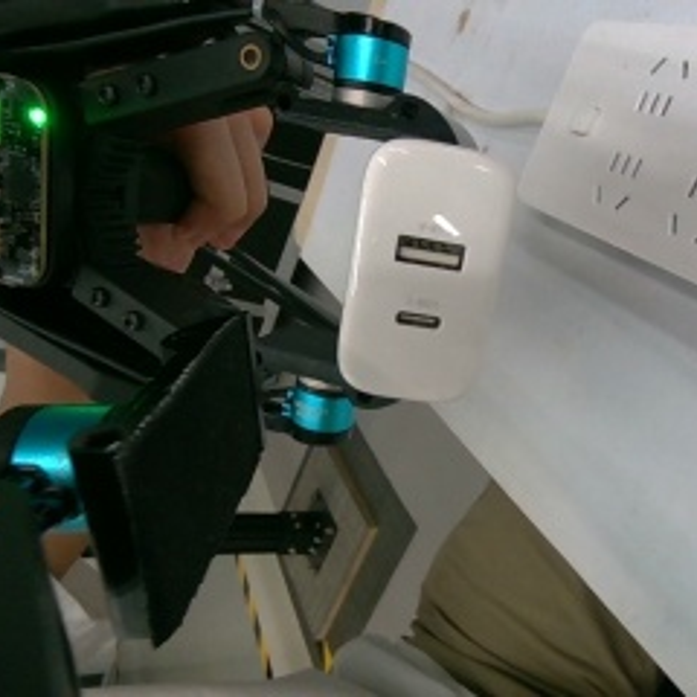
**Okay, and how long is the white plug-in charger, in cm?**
close to 4.5 centimeters

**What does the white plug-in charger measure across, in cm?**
2.7 centimeters, roughly.

